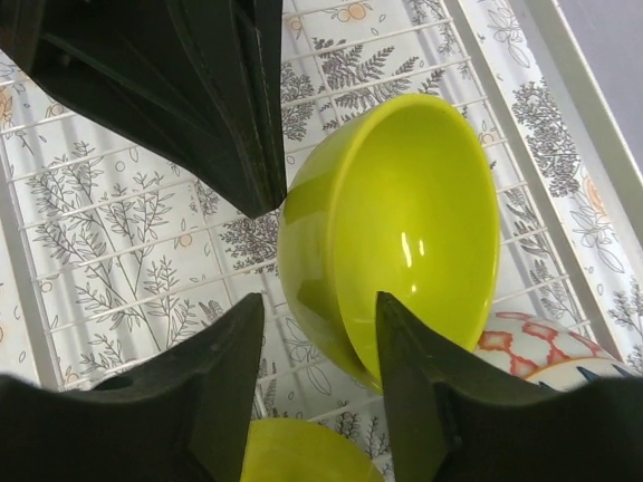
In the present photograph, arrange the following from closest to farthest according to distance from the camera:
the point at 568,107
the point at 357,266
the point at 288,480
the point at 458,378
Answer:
the point at 458,378 → the point at 288,480 → the point at 357,266 → the point at 568,107

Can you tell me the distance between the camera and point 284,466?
6.38 inches

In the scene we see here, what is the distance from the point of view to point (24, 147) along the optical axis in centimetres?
26.7

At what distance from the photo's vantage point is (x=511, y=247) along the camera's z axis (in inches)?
10.78

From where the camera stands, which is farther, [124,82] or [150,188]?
[150,188]

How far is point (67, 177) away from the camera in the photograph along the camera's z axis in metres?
0.27

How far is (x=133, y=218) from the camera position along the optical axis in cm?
26.3

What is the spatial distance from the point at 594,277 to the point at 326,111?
0.657 ft

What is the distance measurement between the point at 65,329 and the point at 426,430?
0.778ft

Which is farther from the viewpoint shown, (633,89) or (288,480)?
(633,89)

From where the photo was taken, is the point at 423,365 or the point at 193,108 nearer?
the point at 423,365

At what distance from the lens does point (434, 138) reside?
17.6 centimetres

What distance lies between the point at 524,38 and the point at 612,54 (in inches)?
2.21

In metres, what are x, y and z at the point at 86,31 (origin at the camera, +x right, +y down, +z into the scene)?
(-0.060, -0.053, 0.111)

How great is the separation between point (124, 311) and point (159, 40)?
0.600ft

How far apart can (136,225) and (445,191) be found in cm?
18.0

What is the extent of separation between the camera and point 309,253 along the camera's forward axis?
135 mm

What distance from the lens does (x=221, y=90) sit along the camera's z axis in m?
0.11

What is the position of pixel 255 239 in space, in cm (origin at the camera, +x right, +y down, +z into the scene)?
(-4.0, -0.1, 26.5)

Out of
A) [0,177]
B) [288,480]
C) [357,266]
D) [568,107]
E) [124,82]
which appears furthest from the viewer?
[568,107]

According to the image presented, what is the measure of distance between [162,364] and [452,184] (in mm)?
143

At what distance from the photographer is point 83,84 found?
127 mm

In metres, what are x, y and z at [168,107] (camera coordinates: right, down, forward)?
(-0.043, -0.037, 0.123)
